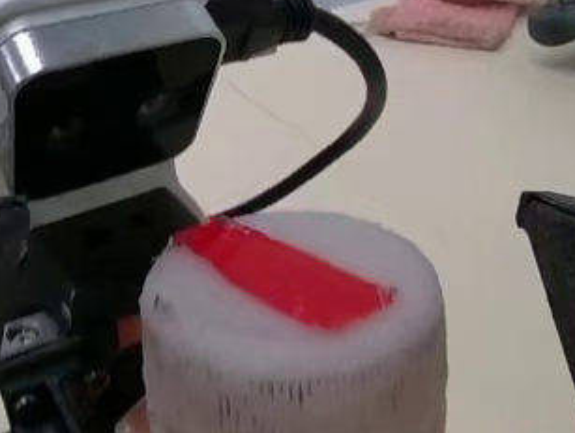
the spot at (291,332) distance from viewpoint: 8.8 cm
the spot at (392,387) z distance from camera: 8.9 cm
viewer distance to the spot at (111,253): 15.8 cm
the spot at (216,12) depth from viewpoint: 14.8 cm
